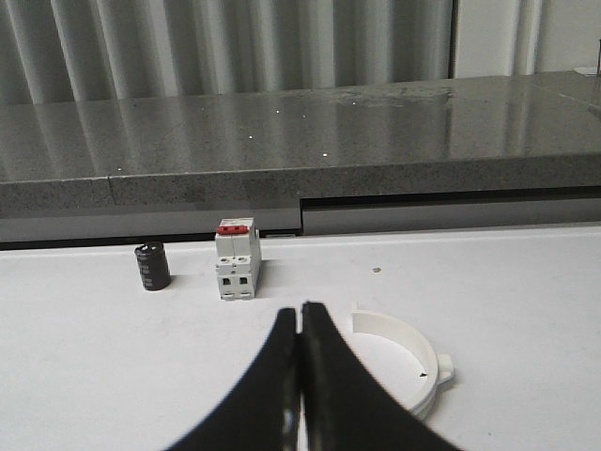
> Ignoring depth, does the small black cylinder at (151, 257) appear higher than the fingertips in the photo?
yes
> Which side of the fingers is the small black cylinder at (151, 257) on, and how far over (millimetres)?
159 millimetres left
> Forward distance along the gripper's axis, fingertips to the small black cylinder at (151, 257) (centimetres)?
34.1 centimetres
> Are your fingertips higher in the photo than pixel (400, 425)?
yes
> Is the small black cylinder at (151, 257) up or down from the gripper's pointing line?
down
